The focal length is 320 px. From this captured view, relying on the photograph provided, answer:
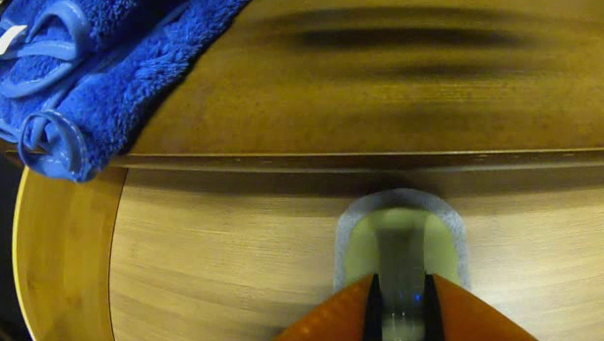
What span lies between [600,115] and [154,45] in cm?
15.4

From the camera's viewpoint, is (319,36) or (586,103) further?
(319,36)

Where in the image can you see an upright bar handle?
[400, 243]

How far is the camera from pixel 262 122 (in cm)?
9.8

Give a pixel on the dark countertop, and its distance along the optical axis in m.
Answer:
(456, 81), 0.085 m

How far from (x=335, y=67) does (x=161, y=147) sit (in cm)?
6.7

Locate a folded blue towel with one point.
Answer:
(142, 12)

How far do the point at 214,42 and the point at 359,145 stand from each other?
0.289 feet

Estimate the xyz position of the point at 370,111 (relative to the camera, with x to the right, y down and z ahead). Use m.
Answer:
(0.019, -0.019, 0.089)

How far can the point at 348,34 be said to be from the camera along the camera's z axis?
0.349 feet

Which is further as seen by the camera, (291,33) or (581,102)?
(291,33)

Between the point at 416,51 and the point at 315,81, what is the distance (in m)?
0.035

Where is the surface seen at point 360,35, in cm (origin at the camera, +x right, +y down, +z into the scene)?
(1.8, -5.5, 10.4)

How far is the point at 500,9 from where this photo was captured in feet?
0.311

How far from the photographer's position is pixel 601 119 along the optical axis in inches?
2.52

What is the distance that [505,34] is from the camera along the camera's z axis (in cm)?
8.8

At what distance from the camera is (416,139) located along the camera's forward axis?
80mm

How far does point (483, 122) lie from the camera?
76 mm

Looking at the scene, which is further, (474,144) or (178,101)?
(178,101)

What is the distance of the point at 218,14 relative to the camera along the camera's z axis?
0.396 ft
